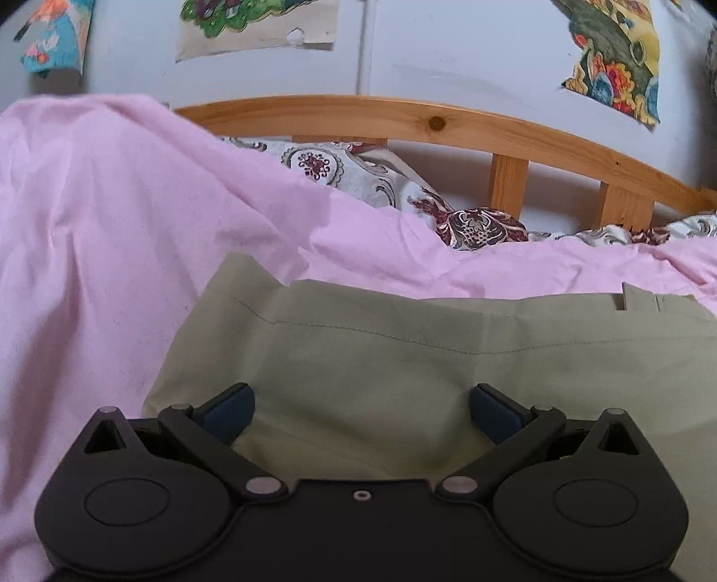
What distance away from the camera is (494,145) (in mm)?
374

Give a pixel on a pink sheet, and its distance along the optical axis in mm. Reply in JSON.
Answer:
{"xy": [90, 268], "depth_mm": 124}

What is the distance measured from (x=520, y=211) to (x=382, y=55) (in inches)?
11.68

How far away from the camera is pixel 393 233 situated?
11.04 inches

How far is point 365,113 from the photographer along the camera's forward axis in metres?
0.364

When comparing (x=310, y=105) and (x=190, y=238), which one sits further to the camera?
(x=310, y=105)

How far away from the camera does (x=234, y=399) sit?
0.116m

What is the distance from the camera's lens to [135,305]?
13.4 cm

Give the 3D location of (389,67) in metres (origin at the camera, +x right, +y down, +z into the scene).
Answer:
(0.041, -0.347, 0.387)

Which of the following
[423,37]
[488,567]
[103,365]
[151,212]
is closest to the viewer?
[488,567]

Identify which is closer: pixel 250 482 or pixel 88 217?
pixel 250 482

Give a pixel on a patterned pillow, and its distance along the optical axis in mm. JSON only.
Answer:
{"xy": [358, 175], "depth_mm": 340}

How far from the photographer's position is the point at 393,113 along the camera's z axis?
36.3cm

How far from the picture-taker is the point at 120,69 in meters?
0.355

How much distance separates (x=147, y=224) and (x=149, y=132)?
0.065 m

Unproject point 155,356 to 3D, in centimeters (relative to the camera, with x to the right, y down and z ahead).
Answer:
(-9.4, 2.0, 13.5)

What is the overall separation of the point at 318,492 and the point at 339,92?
493 mm

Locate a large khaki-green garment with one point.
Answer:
[403,358]

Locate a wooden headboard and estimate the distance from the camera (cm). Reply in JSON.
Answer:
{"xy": [403, 114], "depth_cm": 36.3}

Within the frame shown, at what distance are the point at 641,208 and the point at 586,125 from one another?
162 millimetres

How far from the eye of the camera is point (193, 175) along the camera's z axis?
6.65 inches
